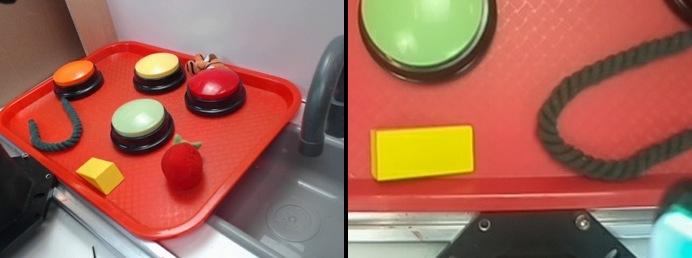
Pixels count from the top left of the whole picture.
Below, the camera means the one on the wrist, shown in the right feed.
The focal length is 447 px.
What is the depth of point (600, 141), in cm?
28.4
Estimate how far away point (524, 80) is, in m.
0.29
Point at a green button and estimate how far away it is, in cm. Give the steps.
Position in the image: (425, 9)
Edge pixels: (359, 14), (496, 14)
Apparent size = 496 - 359 = 137 px
Physical size ≈ 8.0 cm
Distance from the camera = focal length * physical size / apparent size = 447 * 8.0 / 137 = 26.1 cm
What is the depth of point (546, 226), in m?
0.27
